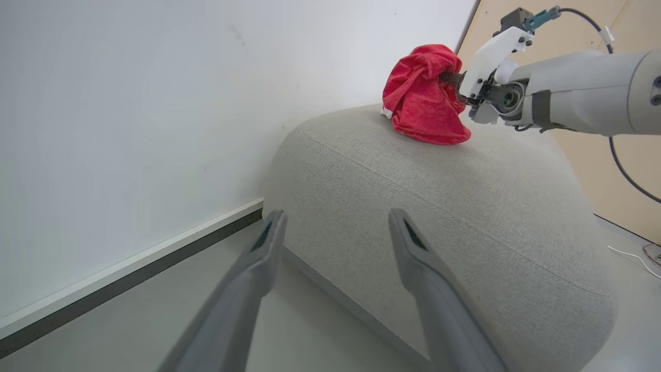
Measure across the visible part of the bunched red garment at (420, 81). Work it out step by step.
True span ≈ 15.9 cm
Endpoints: (416, 47), (428, 142)
Apparent span = √((428 - 416)² + (142 - 47)²) = 96 px
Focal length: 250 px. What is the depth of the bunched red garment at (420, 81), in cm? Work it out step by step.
Depth = focal length · true span / apparent span = 250 · 15.9 / 96 = 41.4 cm
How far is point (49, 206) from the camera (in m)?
0.309
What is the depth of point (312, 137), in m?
0.428
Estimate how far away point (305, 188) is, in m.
0.422
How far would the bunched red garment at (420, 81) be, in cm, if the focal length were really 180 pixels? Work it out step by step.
Depth = focal length · true span / apparent span = 180 · 15.9 / 96 = 29.8 cm
